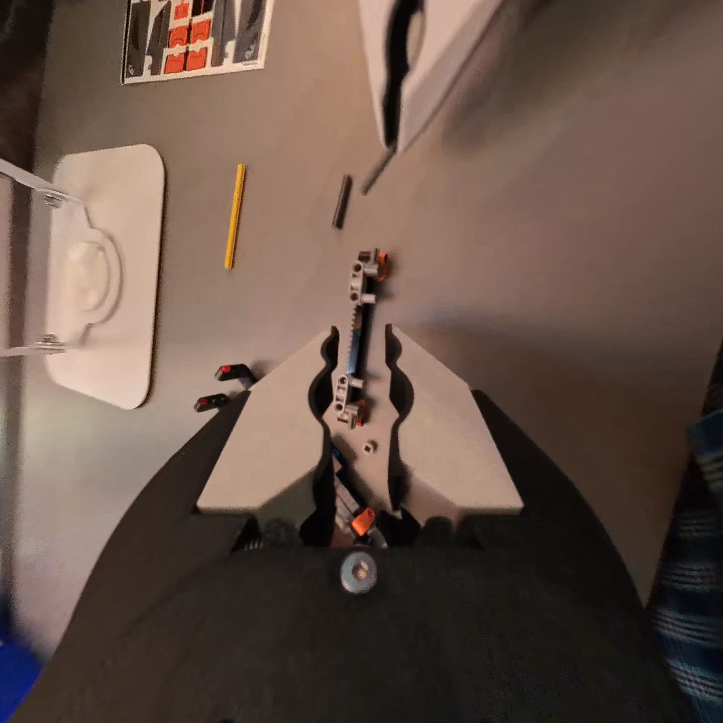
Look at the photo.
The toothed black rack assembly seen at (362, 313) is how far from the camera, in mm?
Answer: about 180 mm
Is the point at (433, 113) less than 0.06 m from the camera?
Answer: no
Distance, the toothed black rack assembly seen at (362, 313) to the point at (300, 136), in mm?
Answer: about 126 mm
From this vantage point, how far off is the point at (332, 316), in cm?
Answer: about 19.6 cm
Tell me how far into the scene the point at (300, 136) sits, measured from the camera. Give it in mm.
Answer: about 198 mm
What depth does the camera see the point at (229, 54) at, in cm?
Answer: about 21.7 cm
